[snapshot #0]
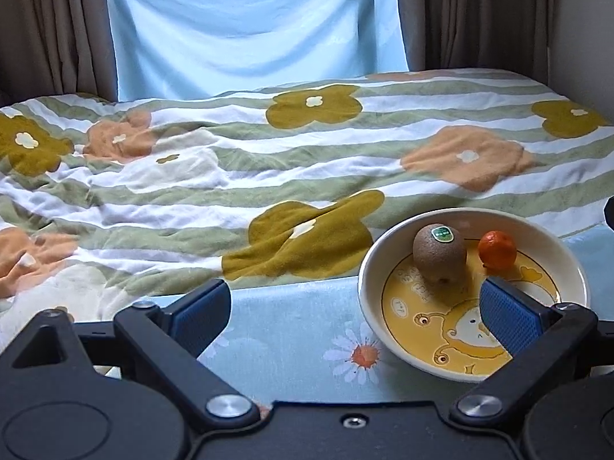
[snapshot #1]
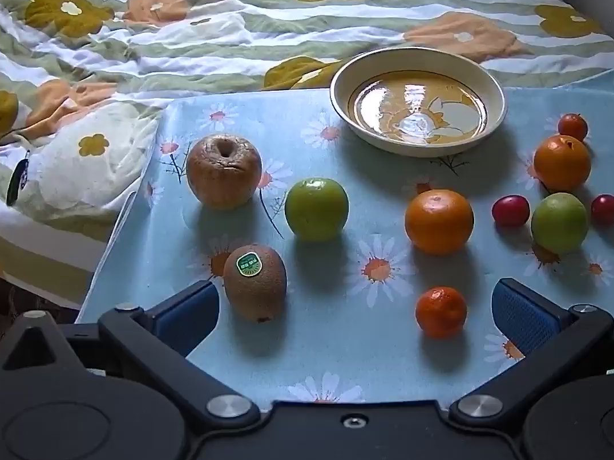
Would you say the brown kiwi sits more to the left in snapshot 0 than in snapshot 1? No
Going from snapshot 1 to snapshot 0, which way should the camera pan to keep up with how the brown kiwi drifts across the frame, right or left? Right
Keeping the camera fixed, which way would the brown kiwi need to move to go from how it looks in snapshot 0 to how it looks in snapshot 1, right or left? Left
